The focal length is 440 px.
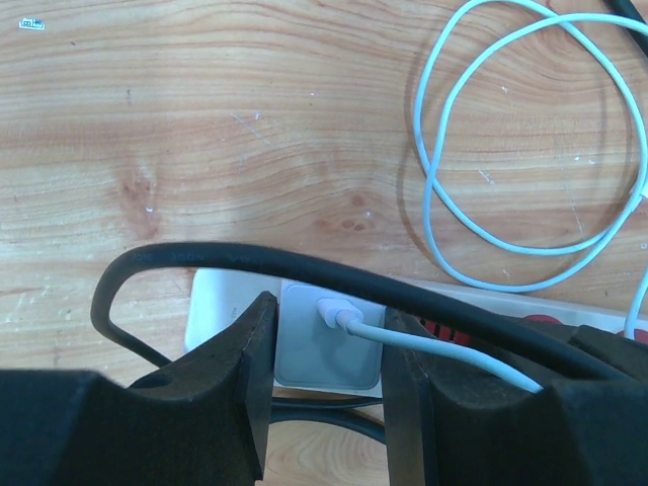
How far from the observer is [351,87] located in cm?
19.0

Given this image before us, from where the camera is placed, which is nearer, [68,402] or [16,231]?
[68,402]

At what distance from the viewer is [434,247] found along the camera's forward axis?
19.5 centimetres

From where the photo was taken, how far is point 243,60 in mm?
184

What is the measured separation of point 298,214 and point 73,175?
9.2 centimetres

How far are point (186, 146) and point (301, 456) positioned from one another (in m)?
0.144

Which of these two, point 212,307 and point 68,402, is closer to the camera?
point 68,402

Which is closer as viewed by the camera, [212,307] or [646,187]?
[212,307]

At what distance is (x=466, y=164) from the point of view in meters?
0.198

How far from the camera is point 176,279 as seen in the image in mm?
184

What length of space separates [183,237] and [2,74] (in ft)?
0.308

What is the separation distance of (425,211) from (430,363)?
117mm

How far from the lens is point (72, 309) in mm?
181

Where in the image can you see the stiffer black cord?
[201,253]

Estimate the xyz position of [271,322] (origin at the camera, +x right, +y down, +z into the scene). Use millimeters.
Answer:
(-15, 22, 123)

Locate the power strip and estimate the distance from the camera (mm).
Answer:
(214,304), 166 mm

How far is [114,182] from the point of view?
18.0cm

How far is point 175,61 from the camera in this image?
181 mm

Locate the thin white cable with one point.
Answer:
(447, 348)

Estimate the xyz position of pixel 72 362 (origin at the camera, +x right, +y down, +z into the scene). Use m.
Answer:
(-0.104, 0.050, 0.181)
